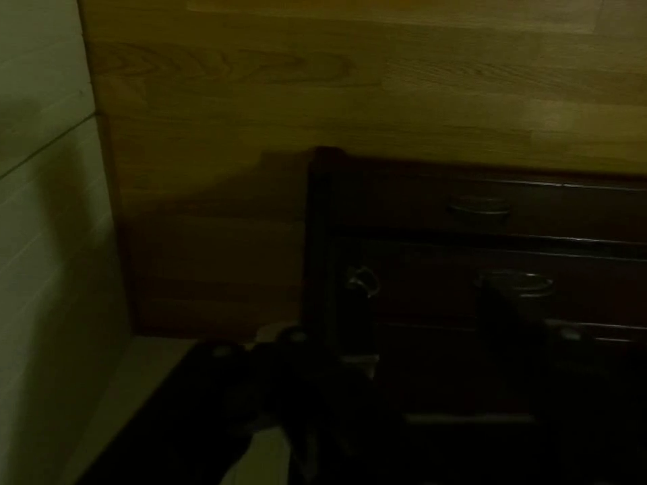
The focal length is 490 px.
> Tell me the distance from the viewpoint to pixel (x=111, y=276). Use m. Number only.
1.096
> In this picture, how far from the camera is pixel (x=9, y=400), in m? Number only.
0.781
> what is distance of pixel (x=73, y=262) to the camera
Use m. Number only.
0.939
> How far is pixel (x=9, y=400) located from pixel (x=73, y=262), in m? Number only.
0.268
